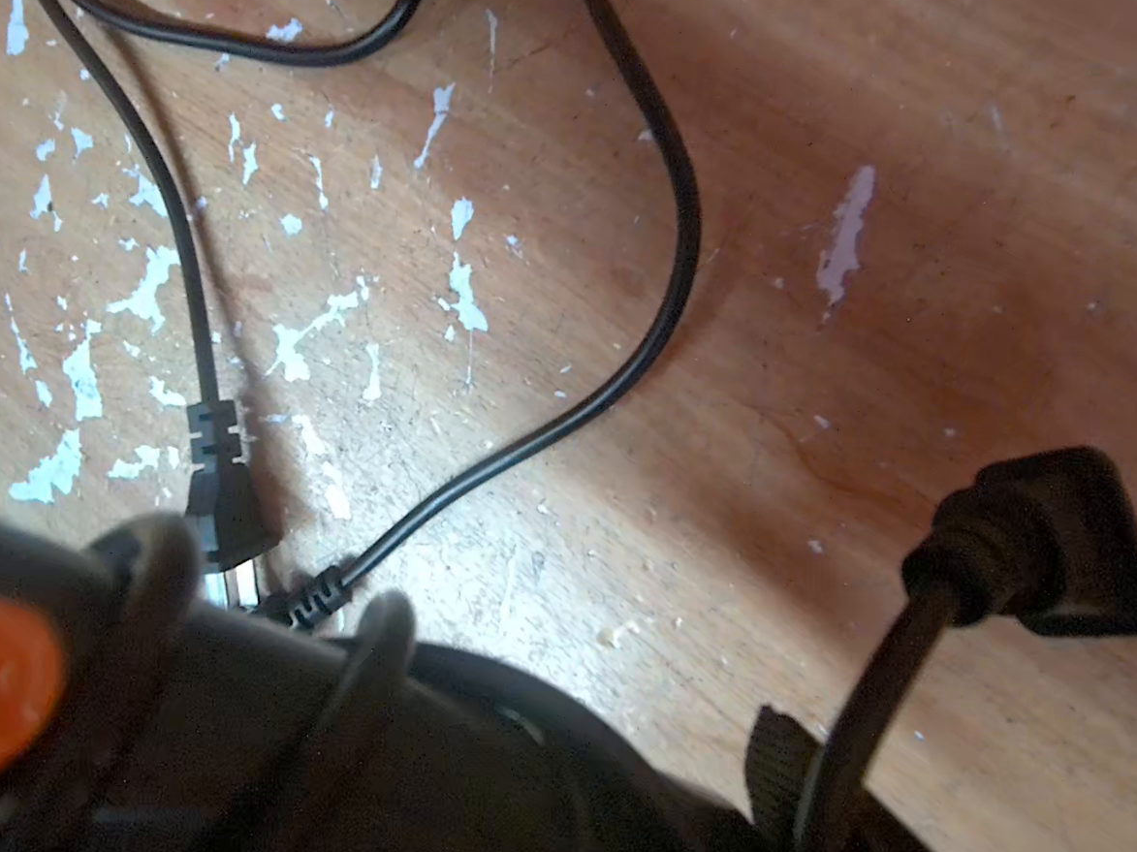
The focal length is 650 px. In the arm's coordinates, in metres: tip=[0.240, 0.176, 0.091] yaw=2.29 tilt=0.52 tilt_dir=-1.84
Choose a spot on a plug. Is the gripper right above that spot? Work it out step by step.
Plug: at (220, 499)
Going straight down, the gripper lands at: (570, 579)
Error right in the image ≈ -0.093 m
Error up in the image ≈ 0.017 m
Image right, in the arm's axes = (cos(yaw), sin(yaw)) = (cos(2.29), sin(2.29)) = (-0.659, 0.752)
Image up, in the arm's axes = (-sin(yaw), cos(yaw)) = (-0.752, -0.659)
Move = error right · image right + error up · image up = -0.093 · (-0.659, 0.752) + 0.017 · (-0.752, -0.659) = (0.049, -0.081) m
New position = tip + move = (0.240, 0.176) + (0.049, -0.081) = (0.289, 0.095) m
Distance to move = √(0.049² + (-0.081)²) = 0.095 m
Lined up (within 0.02 m)? 0.095 ≥ 0.02, so no
